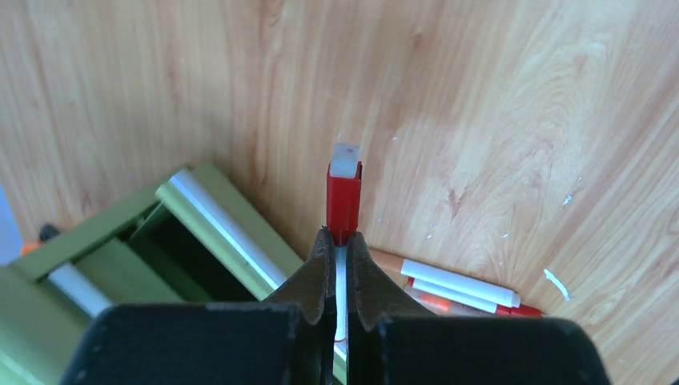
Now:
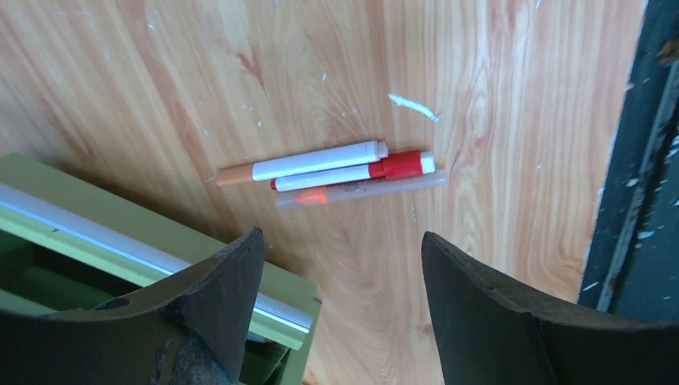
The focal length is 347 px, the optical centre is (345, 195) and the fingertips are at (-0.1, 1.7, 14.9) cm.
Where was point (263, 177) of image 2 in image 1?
[408, 274]
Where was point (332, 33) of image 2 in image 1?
[534, 215]
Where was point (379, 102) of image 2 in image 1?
[534, 269]
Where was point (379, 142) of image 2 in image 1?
[515, 293]
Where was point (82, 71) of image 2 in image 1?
[309, 133]
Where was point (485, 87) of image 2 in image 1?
[619, 298]
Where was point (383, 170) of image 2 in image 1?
[509, 314]
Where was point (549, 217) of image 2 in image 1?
out of view
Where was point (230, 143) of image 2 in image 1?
[393, 235]
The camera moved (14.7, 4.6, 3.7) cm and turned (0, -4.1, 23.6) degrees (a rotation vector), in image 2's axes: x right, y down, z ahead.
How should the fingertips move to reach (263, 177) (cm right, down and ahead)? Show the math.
In image 1: (408, 274)
Lens distortion: small
Corrected for the turn = (408, 274) rotated by (0, 4.1, -23.6) degrees = (460, 238)
Disparity in x = 460 - 263 = 197 px
Pixels from centre = 460 - 345 = 115 px
Depth = (focal length * move right - pixels from centre * move ahead) / disparity = (347 * 14.7 - 115 * 3.7) / 197 = (5100.9 - 425.5) / 197 = 4675.4 / 197 = 23.7 cm
Right of the camera = (x - centre x) * depth / focal length = (263 - 345) * 23.7 / 347 = -5.6 cm
Down from the camera = (y - centre y) * depth / focal length = (177 - 195) * 23.7 / 347 = -1.2 cm
From the fingertips = (right, down, depth) - fingertips = (-5.6, -1.2, 23.7) - (-0.1, 1.7, 14.9) = (-5.5, -2.9, 8.8) cm
Would the fingertips close on that exact spot? no
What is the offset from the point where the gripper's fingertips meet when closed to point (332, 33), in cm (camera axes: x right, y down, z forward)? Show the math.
In image 1: (534, 215)
Lens distortion: small
Corrected for the turn = (534, 215) rotated by (0, 4.1, -23.6) degrees = (559, 130)
Disparity in x = 559 - 332 = 227 px
Pixels from centre = 559 - 345 = 214 px
Depth = (focal length * move right - pixels from centre * move ahead) / disparity = (347 * 14.7 - 214 * 3.7) / 227 = (5100.9 - 791.8) / 227 = 4309.1 / 227 = 19.0 cm
Right of the camera = (x - centre x) * depth / focal length = (332 - 345) * 19.0 / 347 = -0.7 cm
Down from the camera = (y - centre y) * depth / focal length = (33 - 195) * 19.0 / 347 = -8.9 cm
From the fingertips = (right, down, depth) - fingertips = (-0.7, -8.9, 19.0) - (-0.1, 1.7, 14.9) = (-0.6, -10.6, 4.1) cm
Would the fingertips close on that exact spot? no
